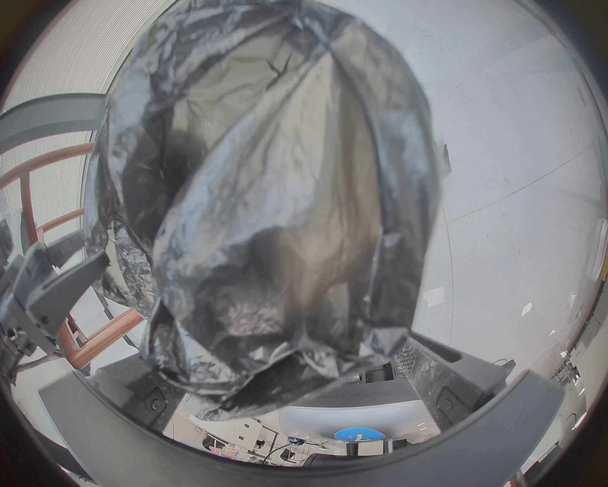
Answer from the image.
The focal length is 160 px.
Point (437, 297) is at a depth of 32 centimetres.
The distance from point (437, 297) to point (421, 317) is 7 centimetres.
Measured from the camera, point (446, 239) is 28 centimetres away.
